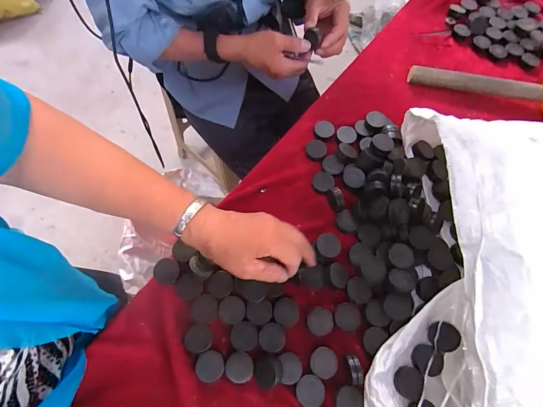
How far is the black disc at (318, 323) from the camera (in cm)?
36.9
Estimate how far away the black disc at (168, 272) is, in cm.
39.2
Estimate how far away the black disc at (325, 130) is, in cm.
48.3
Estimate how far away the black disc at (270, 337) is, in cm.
37.0
